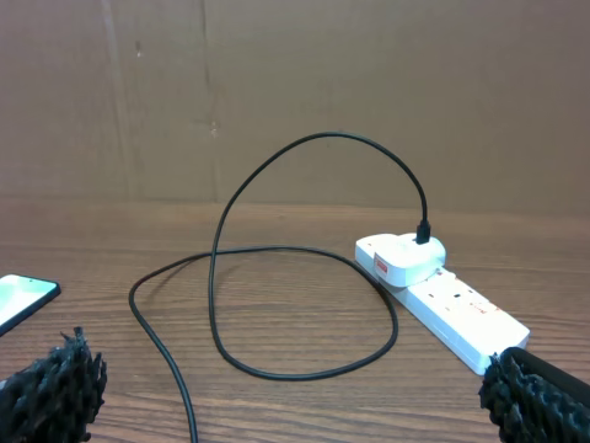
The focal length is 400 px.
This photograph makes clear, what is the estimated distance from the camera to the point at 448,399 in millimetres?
302

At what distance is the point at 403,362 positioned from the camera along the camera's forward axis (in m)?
0.336

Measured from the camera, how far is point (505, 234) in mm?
545

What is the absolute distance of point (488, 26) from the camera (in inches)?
20.35

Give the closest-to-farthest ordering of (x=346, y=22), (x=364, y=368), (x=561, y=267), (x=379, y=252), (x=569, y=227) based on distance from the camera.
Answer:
(x=364, y=368)
(x=379, y=252)
(x=561, y=267)
(x=346, y=22)
(x=569, y=227)

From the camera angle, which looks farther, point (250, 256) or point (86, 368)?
point (250, 256)

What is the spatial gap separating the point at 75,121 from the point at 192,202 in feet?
0.707

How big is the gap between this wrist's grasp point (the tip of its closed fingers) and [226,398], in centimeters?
24.0

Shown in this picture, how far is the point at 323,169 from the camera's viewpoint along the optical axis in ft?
2.026

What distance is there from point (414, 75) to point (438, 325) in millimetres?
356

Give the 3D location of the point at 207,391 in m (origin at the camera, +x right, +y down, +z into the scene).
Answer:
(-0.068, 0.133, 0.312)

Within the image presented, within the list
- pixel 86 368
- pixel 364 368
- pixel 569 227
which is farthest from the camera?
pixel 569 227

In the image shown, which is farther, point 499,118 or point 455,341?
point 499,118

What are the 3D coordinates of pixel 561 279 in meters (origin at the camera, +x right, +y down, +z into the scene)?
(0.304, 0.067, 0.446)

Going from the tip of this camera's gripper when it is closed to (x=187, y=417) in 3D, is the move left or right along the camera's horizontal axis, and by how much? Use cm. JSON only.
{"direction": "left", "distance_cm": 7.6}

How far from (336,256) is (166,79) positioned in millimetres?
357

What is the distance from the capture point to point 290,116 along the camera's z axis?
1.932 ft

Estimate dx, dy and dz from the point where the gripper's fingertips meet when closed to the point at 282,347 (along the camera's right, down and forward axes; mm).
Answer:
(-13, 77, 259)

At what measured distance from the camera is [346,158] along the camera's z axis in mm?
607

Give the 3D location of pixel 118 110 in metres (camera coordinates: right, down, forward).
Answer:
(-0.267, -0.169, 0.607)

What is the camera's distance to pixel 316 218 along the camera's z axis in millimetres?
594

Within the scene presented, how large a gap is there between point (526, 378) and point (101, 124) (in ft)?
2.181

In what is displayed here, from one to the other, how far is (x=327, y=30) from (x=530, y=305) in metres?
0.421

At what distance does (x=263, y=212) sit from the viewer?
0.613 metres

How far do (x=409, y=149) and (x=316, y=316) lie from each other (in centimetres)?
32.2

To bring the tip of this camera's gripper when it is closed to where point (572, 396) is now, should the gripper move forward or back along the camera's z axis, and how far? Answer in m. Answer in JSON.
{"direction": "back", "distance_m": 0.026}

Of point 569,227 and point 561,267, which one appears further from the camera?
point 569,227
